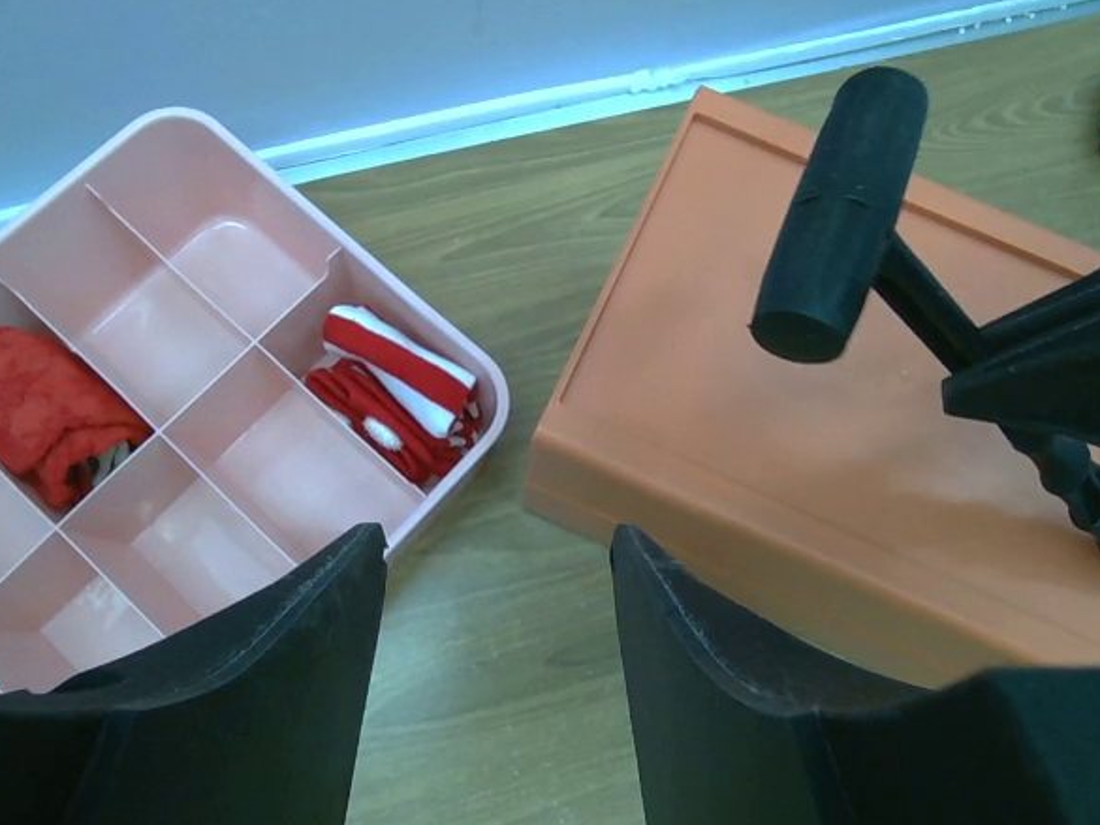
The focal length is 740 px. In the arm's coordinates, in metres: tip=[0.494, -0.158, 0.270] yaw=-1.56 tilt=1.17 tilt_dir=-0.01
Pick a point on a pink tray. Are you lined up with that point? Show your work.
Pink tray: at (164, 307)
Where the gripper would land, going straight down: (488, 621)
Gap right in the image ≈ -0.185 m
Gap up in the image ≈ 0.173 m
Image right, in the arm's axes = (cos(yaw), sin(yaw)) = (cos(-1.56), sin(-1.56)) = (0.011, -1.000)
Image up, in the arm's axes = (-sin(yaw), cos(yaw)) = (1.000, 0.011)
Move = gap right * image right + gap up * image up = -0.185 * (0.011, -1.000) + 0.173 * (1.000, 0.011) = (0.171, 0.187) m
Goal = tip + move = (0.494, -0.158) + (0.171, 0.187) = (0.665, 0.029) m
Length of the move = sqrt(0.171^2 + 0.187^2) = 0.253 m
Lined up (within 0.02 m)? 0.253 >= 0.02, so no
